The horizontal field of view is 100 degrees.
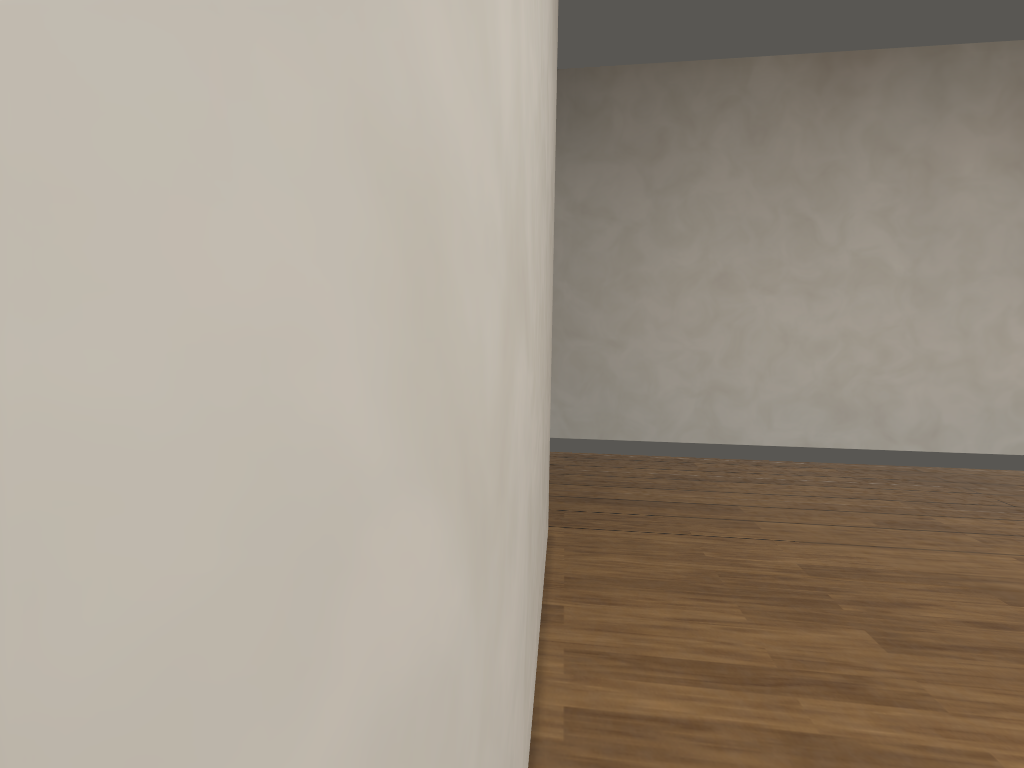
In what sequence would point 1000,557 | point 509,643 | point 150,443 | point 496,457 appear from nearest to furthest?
1. point 150,443
2. point 496,457
3. point 509,643
4. point 1000,557

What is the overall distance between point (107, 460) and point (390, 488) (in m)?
0.12

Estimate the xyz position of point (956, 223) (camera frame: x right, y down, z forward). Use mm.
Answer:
(4378, -1581, 4278)

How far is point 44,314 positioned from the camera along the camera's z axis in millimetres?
60

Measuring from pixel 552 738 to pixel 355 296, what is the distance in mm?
1548

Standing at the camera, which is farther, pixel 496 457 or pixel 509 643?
pixel 509 643

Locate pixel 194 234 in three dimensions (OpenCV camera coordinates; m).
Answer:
(-0.062, -0.029, 0.084)

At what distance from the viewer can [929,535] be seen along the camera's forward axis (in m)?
2.60

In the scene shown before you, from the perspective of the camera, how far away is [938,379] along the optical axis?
444.8 centimetres

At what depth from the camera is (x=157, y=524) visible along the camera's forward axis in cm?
7.8

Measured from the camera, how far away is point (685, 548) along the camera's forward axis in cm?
240.8

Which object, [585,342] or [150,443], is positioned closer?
[150,443]

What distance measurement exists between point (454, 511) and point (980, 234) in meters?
6.30

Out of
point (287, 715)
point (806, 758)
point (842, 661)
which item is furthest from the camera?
point (842, 661)

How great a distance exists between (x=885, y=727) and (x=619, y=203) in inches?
175.17

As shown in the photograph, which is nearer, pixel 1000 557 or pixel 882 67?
pixel 1000 557

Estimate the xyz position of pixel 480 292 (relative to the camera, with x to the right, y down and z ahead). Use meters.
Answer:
(-0.027, -0.078, 0.370)

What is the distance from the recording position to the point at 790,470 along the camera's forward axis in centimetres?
384.7

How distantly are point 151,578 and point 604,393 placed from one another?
193.54 inches

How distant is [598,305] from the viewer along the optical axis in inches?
187.86

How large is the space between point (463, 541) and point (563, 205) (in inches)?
191.66

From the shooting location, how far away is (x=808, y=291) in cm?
450.4

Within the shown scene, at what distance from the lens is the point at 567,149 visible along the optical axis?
15.205 feet
